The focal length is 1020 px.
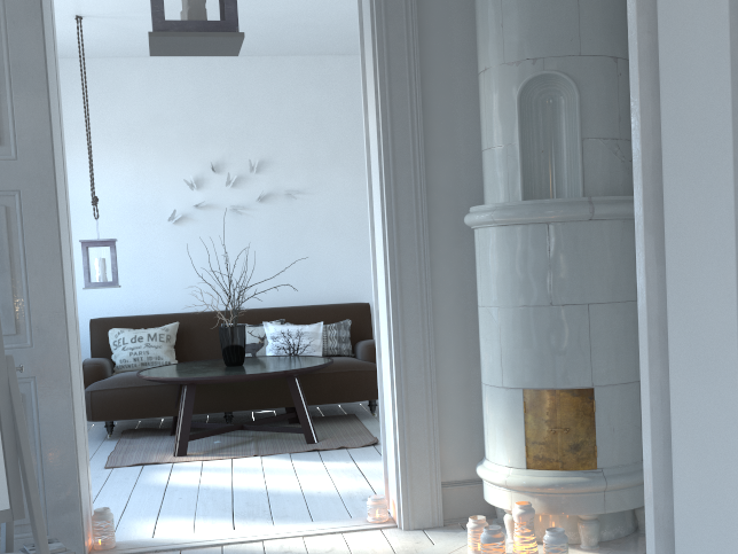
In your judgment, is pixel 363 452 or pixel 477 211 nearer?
pixel 477 211

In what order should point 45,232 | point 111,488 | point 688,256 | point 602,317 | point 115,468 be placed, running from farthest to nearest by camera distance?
point 115,468
point 111,488
point 45,232
point 602,317
point 688,256

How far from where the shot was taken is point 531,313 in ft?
12.6

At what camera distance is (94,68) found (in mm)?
8021

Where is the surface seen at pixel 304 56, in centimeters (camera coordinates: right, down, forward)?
(-51, -174, 824)

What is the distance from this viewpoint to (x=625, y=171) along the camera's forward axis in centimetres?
391

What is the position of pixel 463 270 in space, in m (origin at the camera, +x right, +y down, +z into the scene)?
(0.41, -0.03, 4.36)

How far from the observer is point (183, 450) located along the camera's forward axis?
637 cm

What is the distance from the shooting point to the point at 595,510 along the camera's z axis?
3.77 metres

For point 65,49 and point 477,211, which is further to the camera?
point 65,49

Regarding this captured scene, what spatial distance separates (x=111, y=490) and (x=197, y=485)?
18.1 inches

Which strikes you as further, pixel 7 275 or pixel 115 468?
pixel 115 468

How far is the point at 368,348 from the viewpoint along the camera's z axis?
7533mm

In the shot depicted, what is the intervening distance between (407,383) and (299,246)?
4.09 m

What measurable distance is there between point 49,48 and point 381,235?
1515 millimetres

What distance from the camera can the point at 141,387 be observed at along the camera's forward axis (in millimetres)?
7128

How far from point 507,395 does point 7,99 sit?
2.22 meters

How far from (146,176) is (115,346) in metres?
1.37

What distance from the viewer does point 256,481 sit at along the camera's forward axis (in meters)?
5.49

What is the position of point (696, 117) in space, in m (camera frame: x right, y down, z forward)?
(0.46, -0.22, 1.41)

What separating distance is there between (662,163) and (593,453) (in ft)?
7.93

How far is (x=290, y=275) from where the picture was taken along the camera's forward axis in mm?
8226

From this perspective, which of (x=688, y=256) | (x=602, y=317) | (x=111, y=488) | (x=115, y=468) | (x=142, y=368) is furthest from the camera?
(x=142, y=368)
